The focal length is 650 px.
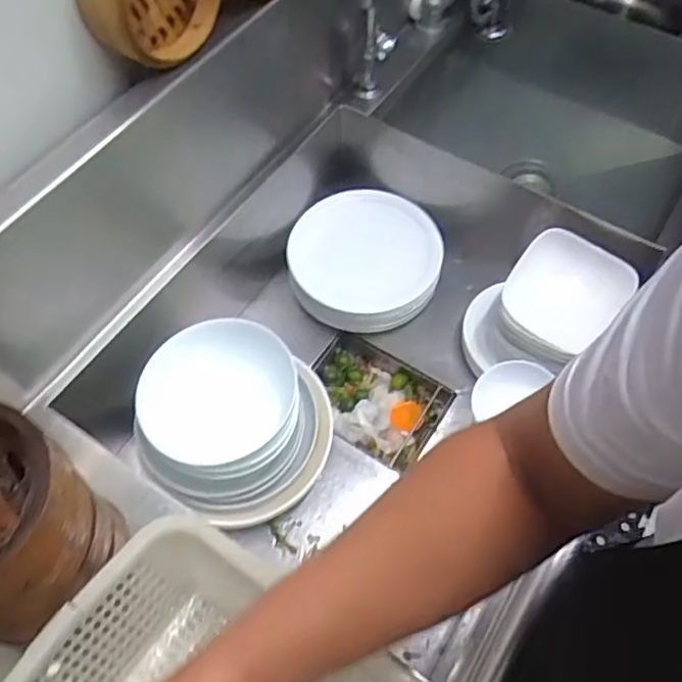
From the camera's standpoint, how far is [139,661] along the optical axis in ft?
1.897

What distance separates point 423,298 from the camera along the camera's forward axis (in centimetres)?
96.7

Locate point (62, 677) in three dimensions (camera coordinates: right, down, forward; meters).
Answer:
(-0.223, 0.269, 0.521)

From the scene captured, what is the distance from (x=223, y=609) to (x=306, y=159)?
2.111ft

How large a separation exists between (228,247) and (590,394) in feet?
2.429

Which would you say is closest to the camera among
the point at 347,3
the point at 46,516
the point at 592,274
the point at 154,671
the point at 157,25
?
the point at 46,516

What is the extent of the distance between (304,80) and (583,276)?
1.516 feet

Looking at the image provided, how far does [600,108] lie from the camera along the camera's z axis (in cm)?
122.6

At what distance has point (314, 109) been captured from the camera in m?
1.011

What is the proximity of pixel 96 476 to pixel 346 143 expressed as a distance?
23.41 inches

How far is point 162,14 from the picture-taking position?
2.100 feet

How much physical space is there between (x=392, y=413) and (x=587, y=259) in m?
0.346

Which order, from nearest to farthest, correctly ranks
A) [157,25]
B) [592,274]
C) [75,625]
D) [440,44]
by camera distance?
[75,625], [157,25], [592,274], [440,44]

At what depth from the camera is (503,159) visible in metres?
1.335

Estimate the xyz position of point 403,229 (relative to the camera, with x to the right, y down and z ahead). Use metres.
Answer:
(0.095, -0.169, 0.984)

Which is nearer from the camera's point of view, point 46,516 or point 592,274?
point 46,516

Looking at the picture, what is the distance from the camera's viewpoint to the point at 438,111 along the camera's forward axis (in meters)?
1.146

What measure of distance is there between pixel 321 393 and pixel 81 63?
468 millimetres

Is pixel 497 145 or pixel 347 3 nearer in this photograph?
pixel 347 3

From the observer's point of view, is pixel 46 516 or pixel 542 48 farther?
pixel 542 48

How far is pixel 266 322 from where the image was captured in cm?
100.7

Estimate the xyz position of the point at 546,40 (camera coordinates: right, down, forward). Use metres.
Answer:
(0.299, -0.438, 0.947)

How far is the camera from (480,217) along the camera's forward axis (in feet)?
3.495
